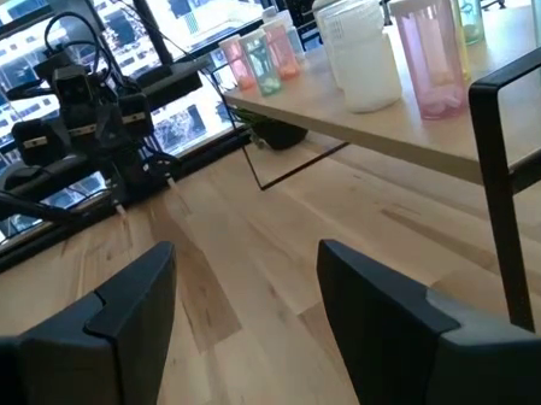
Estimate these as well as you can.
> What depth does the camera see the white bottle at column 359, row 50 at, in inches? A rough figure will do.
9in
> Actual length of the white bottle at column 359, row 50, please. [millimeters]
63mm
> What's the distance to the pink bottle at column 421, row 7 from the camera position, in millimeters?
173mm
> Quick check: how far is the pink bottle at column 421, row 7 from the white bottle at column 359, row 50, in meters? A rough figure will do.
0.05m
